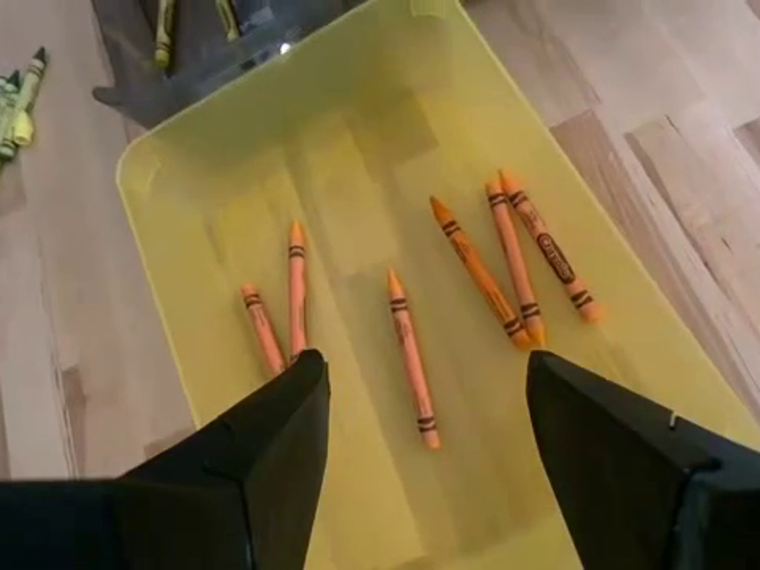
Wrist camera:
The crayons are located 0.15 m from the end effector's fingertips.
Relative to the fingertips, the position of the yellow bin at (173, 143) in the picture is higher.
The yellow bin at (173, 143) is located 0.24 m from the end effector's fingertips.
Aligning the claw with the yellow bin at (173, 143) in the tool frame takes 0.13 m left and 0.03 m up.
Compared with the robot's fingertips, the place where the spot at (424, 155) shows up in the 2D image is higher.
